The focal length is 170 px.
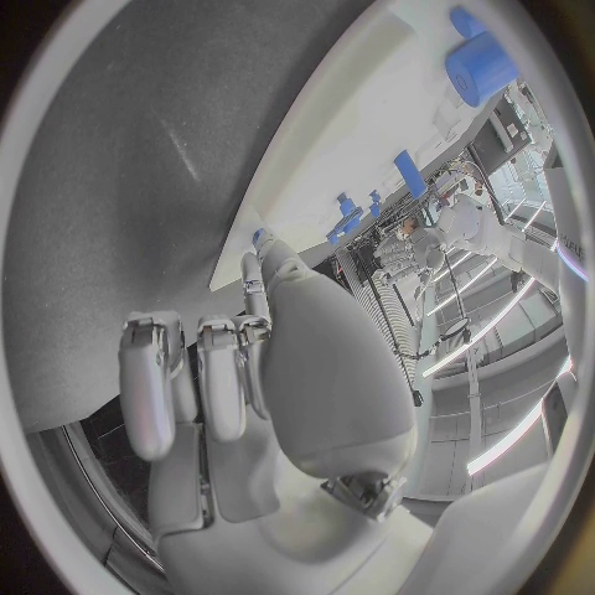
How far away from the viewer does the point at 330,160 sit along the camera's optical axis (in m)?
0.08

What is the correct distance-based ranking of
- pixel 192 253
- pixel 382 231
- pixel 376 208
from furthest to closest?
pixel 382 231, pixel 376 208, pixel 192 253

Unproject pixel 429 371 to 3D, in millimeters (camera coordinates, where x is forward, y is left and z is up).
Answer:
(1966, -2129, -923)

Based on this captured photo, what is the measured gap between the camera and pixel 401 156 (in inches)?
4.54

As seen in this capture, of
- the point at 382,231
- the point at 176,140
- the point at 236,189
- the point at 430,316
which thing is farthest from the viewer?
the point at 430,316

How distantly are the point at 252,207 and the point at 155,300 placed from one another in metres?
0.11

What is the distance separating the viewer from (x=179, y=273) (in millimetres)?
117

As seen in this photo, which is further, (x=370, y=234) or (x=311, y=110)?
(x=370, y=234)

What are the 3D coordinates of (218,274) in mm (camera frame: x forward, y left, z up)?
(157, 73, 18)

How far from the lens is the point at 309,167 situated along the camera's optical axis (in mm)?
75

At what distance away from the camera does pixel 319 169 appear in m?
0.08

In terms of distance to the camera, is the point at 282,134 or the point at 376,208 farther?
the point at 376,208

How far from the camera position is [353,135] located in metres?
0.07

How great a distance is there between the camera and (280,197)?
8.5 cm

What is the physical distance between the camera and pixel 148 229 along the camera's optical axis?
0.214 feet

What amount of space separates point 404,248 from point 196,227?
0.50 metres

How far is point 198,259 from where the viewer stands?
0.12 metres

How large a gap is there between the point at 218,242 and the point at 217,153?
2.71 inches

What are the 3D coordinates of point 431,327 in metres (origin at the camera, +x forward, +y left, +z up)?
(3.159, -3.372, -0.600)

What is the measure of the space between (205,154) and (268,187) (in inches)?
1.46

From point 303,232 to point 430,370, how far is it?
9.614 ft

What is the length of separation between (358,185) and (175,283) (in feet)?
0.59

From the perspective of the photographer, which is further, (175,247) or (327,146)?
(175,247)
